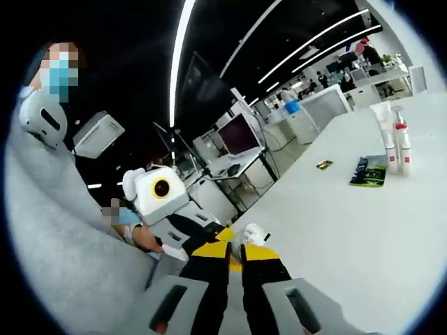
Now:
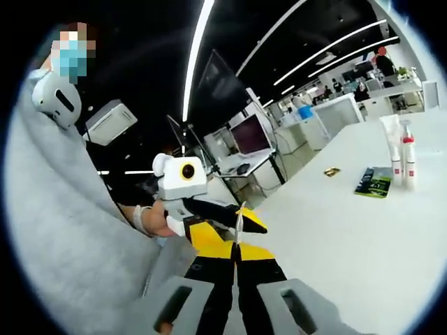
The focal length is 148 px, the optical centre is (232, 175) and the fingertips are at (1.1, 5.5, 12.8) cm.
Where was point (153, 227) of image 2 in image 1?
[145, 243]
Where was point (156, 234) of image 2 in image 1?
[150, 249]
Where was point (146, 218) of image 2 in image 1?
[137, 234]
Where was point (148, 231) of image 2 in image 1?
[141, 245]
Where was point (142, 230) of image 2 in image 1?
[135, 245]
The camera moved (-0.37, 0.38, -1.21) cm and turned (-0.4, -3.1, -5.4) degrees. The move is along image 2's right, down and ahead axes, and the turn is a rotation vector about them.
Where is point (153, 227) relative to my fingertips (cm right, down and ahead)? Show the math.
Same point in image 1: (145, 243)
Lens distortion: too large to triangulate
Depth by eye: about 24.2 cm
Right of the camera: about -15.2 cm
Down from the camera: about 10.0 cm
Offset = (right, down, depth) - fingertips = (-15.2, 10.0, 24.2) - (1.1, 5.5, 12.8) = (-16.3, 4.5, 11.4) cm
Would closing now pinch that exact spot? no
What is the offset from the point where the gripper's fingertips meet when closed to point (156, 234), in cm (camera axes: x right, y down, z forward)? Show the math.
Same point in image 1: (150, 249)
Lens distortion: too large to triangulate
Depth by eye: about 25.0 cm
Right of the camera: about -15.1 cm
Down from the camera: about 11.8 cm
Offset = (right, down, depth) - fingertips = (-15.1, 11.8, 25.0) - (1.1, 5.5, 12.8) = (-16.2, 6.3, 12.2) cm
Would closing now pinch that exact spot? no
